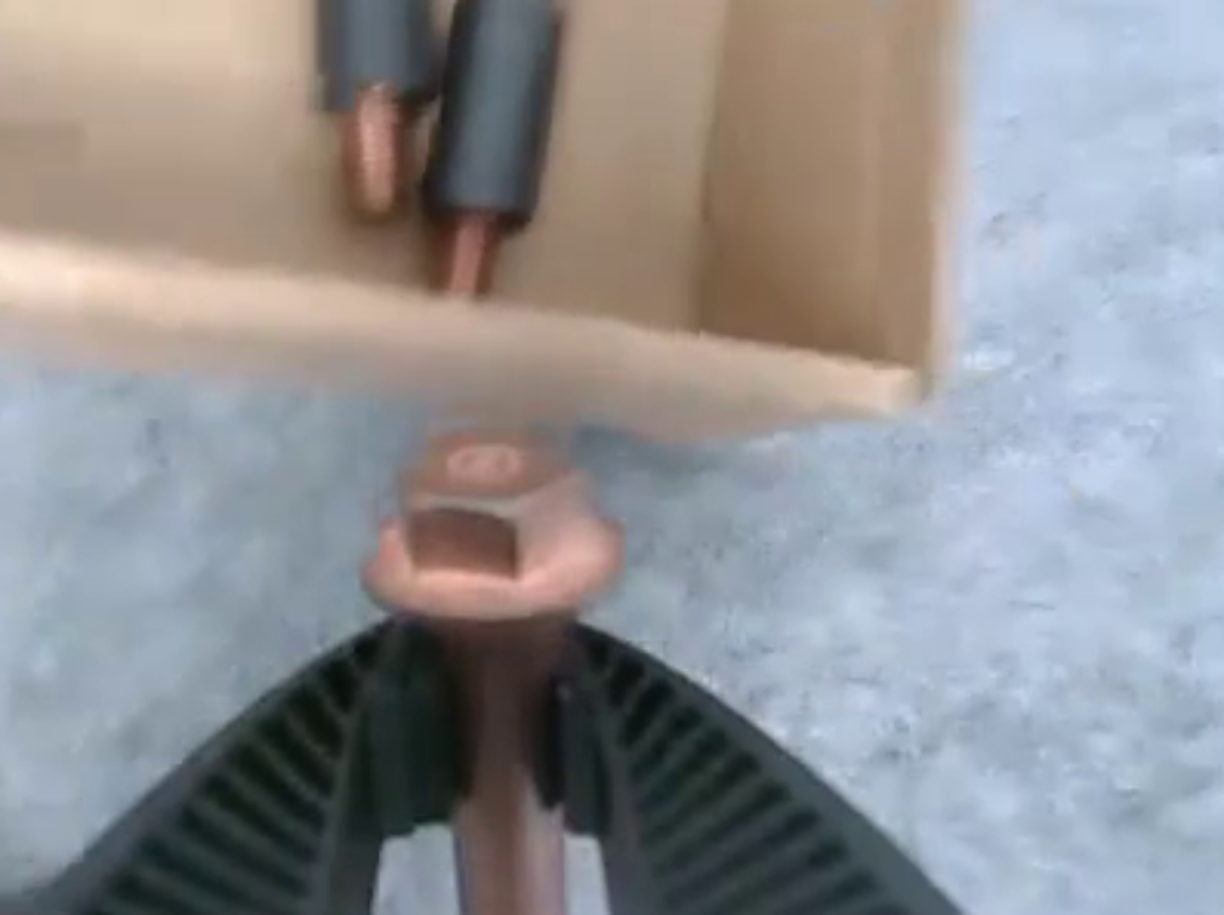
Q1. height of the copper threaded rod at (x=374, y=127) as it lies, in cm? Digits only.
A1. 1.6

